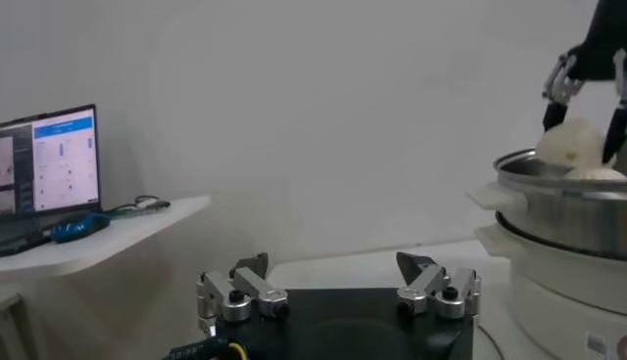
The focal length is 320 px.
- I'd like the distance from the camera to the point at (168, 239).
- Approx. 83.8 cm
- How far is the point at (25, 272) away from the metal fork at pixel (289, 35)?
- This photo doesn't show any metal fork.
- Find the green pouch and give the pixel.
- I can't answer that: there isn't a green pouch in the photo.
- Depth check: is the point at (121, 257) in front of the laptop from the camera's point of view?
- No
